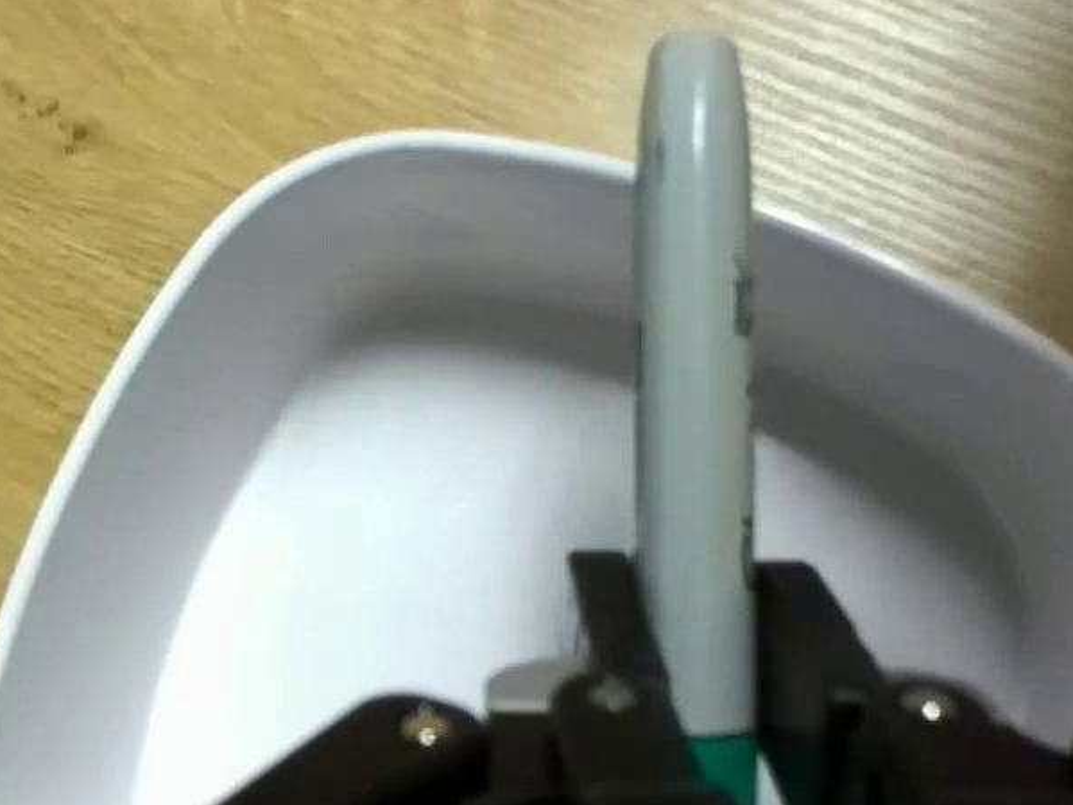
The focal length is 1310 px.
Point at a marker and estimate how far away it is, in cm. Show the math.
Location: (694, 174)
Edges: (637, 428), (751, 427)
Apparent span = √((751 − 637)² + (428 − 427)²) = 114 px
True span ≈ 1.4 cm
Distance from the camera = focal length × true span ÷ apparent span = 1310 × 1.4 ÷ 114 = 16.1 cm
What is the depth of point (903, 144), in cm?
26.4
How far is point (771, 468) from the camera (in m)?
0.256
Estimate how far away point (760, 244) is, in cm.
20.8
